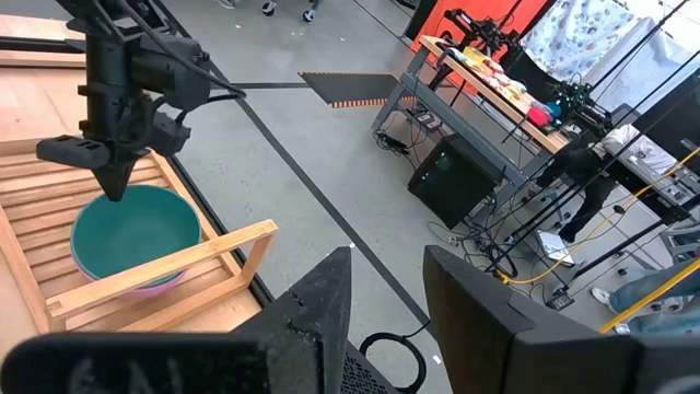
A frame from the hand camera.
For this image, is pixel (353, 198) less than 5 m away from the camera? yes
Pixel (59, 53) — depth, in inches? Around 28.6 in.
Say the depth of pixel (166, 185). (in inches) Roughly 25.3 in.
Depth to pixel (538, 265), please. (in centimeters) Depth: 272.5 cm.
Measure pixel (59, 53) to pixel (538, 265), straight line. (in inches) Estimated: 117.6 in.
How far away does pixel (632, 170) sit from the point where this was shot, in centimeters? Roughly 200.3 cm.
